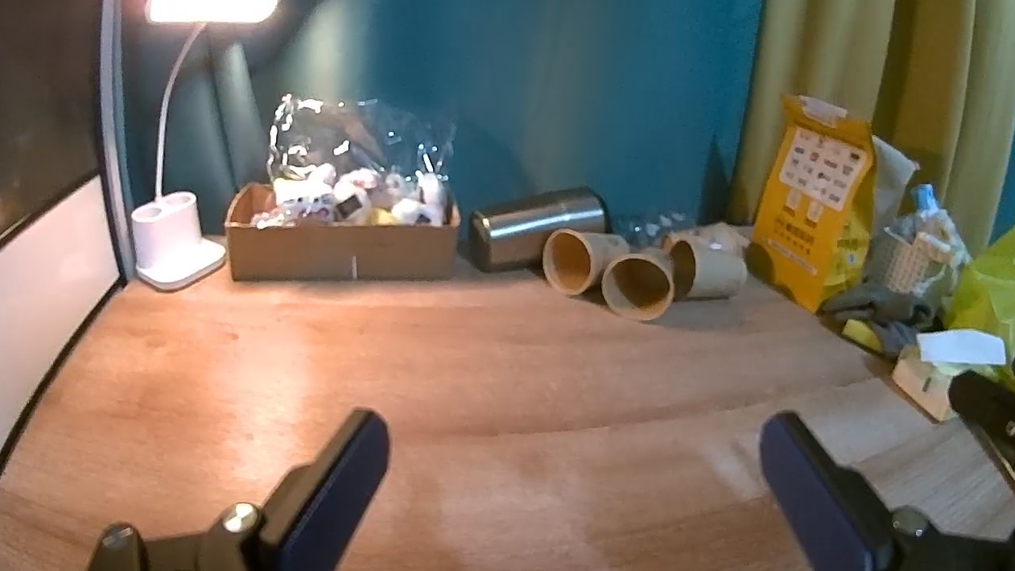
the white desk lamp seen at (172, 255) range from camera (cm) = 41.3
the paper cup seen at (575, 259) est. width (cm) = 8.0
